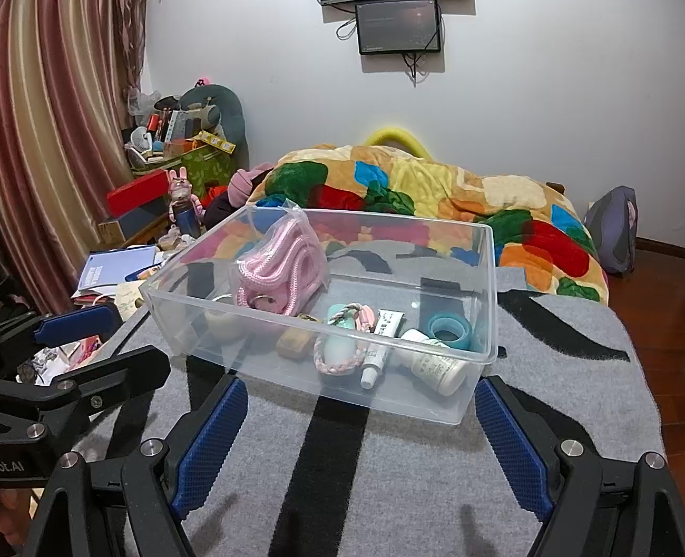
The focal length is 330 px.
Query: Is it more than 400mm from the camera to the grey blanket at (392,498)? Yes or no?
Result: No.
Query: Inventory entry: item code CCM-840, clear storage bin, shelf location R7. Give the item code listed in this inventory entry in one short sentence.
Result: The item code is CCM-840.
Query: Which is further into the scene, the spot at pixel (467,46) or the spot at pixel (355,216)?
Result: The spot at pixel (467,46).
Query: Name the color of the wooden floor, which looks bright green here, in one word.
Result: Brown
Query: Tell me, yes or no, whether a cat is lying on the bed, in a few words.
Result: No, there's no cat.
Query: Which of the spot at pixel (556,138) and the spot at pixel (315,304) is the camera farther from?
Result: The spot at pixel (556,138).
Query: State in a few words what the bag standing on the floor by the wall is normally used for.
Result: Carrying belongings
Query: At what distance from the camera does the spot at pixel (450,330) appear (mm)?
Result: 249mm.
